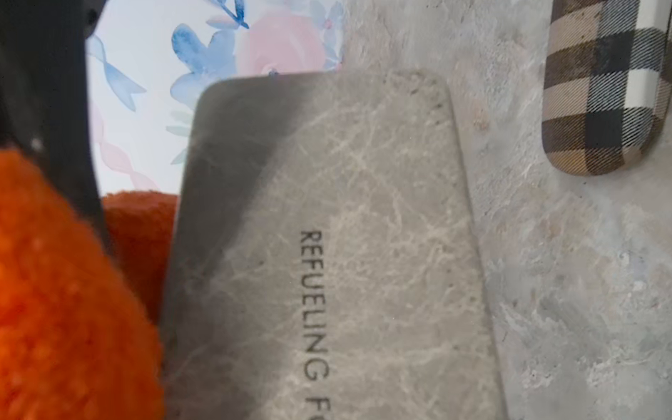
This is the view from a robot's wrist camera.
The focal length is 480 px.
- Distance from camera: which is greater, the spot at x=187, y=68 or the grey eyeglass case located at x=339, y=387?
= spot at x=187, y=68
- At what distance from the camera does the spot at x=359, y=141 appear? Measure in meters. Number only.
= 0.122
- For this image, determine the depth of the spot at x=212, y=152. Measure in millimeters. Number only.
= 122
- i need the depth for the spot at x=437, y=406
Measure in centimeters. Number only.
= 8.1
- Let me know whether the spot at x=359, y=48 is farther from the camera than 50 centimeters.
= Yep.
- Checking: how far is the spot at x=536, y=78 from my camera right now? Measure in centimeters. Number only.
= 35.4
